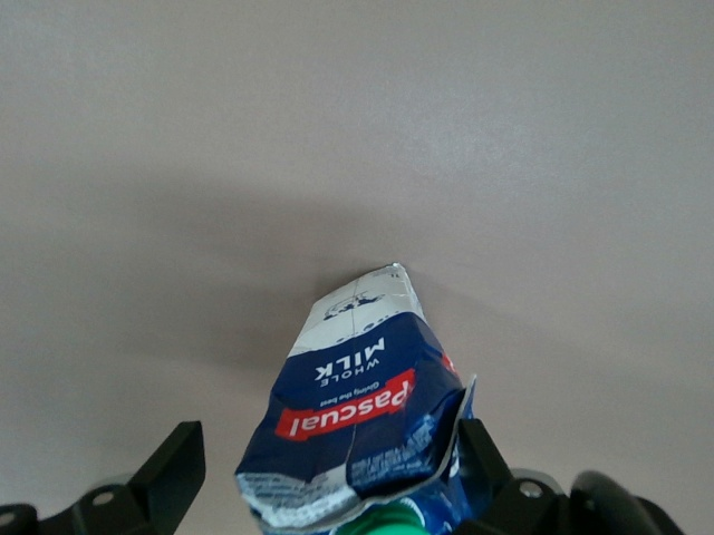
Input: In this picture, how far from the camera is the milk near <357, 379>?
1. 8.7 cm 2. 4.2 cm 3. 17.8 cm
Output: 3. 17.8 cm
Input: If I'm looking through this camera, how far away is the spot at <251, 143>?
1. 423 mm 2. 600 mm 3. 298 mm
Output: 3. 298 mm
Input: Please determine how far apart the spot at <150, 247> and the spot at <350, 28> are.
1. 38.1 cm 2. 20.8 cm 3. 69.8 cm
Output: 2. 20.8 cm
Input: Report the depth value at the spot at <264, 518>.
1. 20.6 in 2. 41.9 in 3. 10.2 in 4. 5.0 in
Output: 4. 5.0 in
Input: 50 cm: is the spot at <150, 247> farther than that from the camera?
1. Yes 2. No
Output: 2. No
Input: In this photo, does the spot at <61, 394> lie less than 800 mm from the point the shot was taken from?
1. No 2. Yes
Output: 2. Yes
